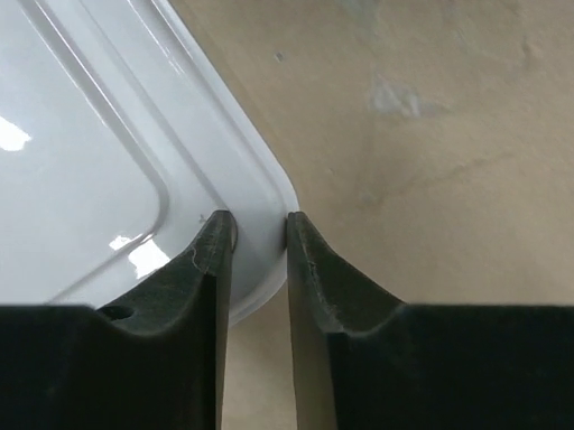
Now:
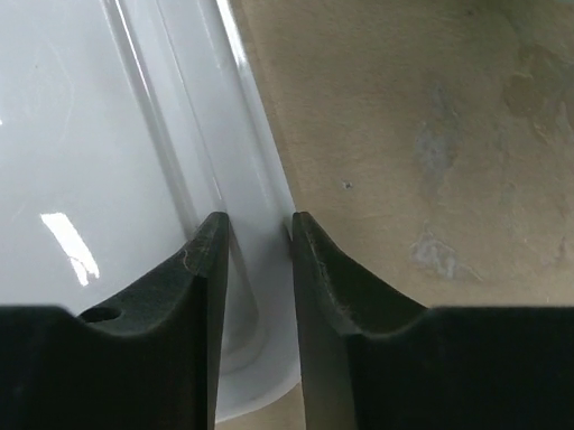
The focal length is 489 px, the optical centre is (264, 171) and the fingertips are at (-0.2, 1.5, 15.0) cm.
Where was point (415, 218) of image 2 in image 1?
[360, 67]
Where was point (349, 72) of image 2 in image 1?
out of view
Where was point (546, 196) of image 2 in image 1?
out of view
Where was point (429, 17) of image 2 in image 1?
out of view
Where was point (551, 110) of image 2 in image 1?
out of view
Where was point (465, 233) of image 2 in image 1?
[417, 65]
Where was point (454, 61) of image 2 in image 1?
out of view
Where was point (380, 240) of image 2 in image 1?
[332, 100]
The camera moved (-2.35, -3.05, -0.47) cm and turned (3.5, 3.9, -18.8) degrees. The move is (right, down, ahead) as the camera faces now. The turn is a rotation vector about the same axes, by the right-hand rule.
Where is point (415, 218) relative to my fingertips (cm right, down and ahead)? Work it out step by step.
In image 1: (360, 67)
Lens distortion: small
With the camera's turn undone = (360, 67) rotated by (-3.5, -3.9, 18.8) degrees = (349, 129)
Parallax in y = 129 - 218 = -89 px
Pixels from centre = 129 - 171 = -42 px
Depth = (focal length * move down - pixels from centre * move ahead) / parallax = (489 * (-3.05) - (-42) * (-0.47)) / (-89) = (-1491.45 - 19.74) / (-89) = -1511.19 / (-89) = 17.0 cm
Right of the camera = (x - centre x) * depth / focal length = (415 - 264) * 17.0 / 489 = 5.2 cm
Down from the camera = (y - centre y) * depth / focal length = (218 - 171) * 17.0 / 489 = 1.6 cm
Offset = (right, down, depth) - fingertips = (5.2, 1.6, 17.0) - (-0.2, 1.5, 15.0) = (5.4, 0.1, 2.0) cm
Between the fingers? no
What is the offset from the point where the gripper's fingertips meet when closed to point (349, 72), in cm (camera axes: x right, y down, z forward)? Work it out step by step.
In image 1: out of view, so can't triangulate
Estimated depth: about 16.0 cm
Right of the camera = (x - centre x) * depth / focal length = (349 - 264) * 16.0 / 489 = 2.8 cm
Down from the camera = (y - centre y) * depth / focal length = (72 - 171) * 16.0 / 489 = -3.2 cm
Offset = (right, down, depth) - fingertips = (2.8, -3.2, 16.0) - (-0.2, 1.5, 15.0) = (3.0, -4.7, 1.0) cm
Between the fingers? no
